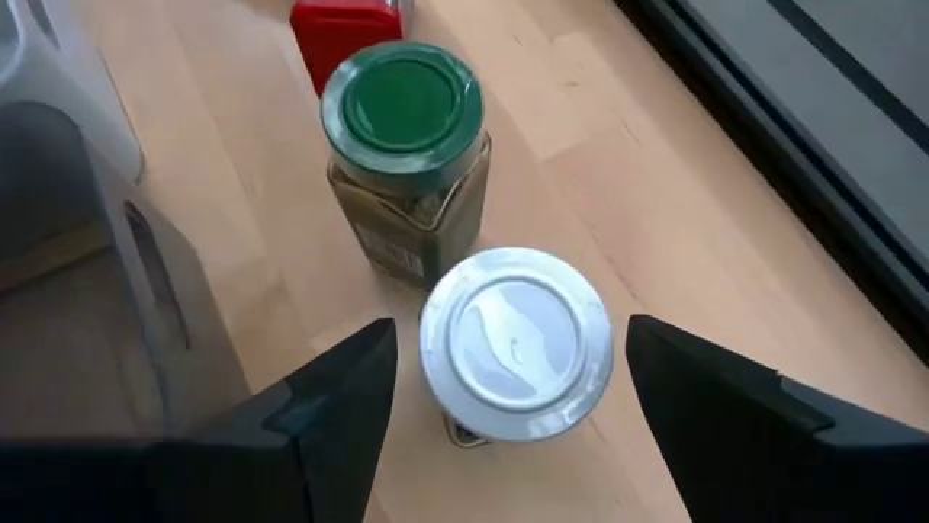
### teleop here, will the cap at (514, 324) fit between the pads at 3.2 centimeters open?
no

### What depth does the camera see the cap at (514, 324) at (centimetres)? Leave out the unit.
11.6

